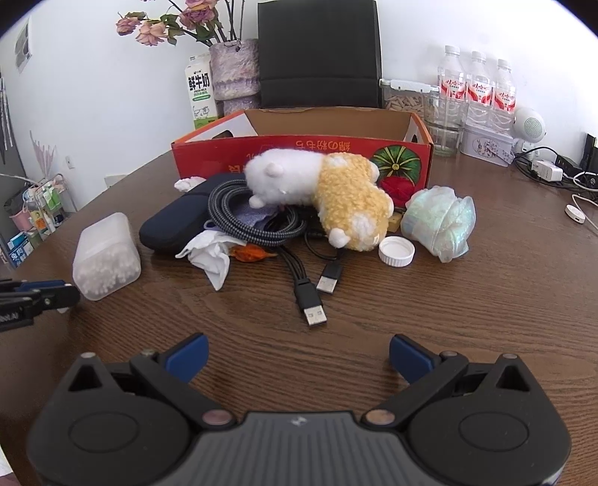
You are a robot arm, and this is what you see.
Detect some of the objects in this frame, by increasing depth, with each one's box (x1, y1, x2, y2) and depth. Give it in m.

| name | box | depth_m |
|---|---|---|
| black USB cable | [278, 246, 327, 327] | 0.189 |
| iridescent plastic wrapper | [401, 186, 476, 263] | 0.191 |
| plush toy | [245, 149, 394, 251] | 0.198 |
| clear plastic cotton-swab box | [73, 213, 141, 301] | 0.200 |
| black USB cable | [304, 230, 343, 294] | 0.207 |
| white crumpled tissue | [176, 230, 246, 291] | 0.216 |
| white bottle cap | [379, 236, 415, 267] | 0.219 |
| orange wrapper | [229, 243, 277, 262] | 0.227 |
| red cardboard box | [172, 107, 433, 207] | 0.252 |
| white crumpled tissue | [174, 176, 206, 193] | 0.323 |
| clear plastic water bottle | [466, 51, 493, 106] | 0.394 |
| clear plastic water bottle | [438, 45, 466, 99] | 0.405 |
| purple flower vase | [210, 39, 260, 115] | 0.483 |
| white milk carton | [185, 53, 218, 129] | 0.541 |

